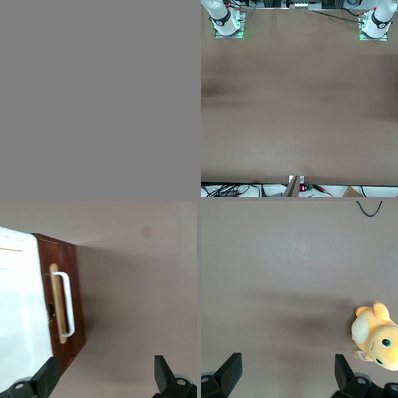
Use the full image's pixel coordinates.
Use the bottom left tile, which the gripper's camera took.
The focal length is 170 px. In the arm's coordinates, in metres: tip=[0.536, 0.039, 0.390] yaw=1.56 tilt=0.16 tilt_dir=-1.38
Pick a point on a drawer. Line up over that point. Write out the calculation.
Drawer: at (76, 309)
Spot straight below the gripper: (132, 290)
Offset right in the picture: about -0.174 m
Offset up in the picture: about -0.054 m
Picture right, in the arm's axes = (cos(yaw), sin(yaw)) = (cos(1.56), sin(1.56)) = (0.011, 1.000)
Picture up, in the arm's axes = (-sin(yaw), cos(yaw)) = (-1.000, 0.011)
Move = offset right * picture right + offset up * picture up = -0.174 * (0.011, 1.000) + (-0.054) * (-1.000, 0.011) = (0.052, -0.175) m
Goal = tip + move = (0.536, 0.039) + (0.052, -0.175) = (0.588, -0.136) m
Length of the move = sqrt(0.052^2 + (-0.175)^2) = 0.183 m
Lined up before moving (within 0.02 m)? 0.183 >= 0.02, so no
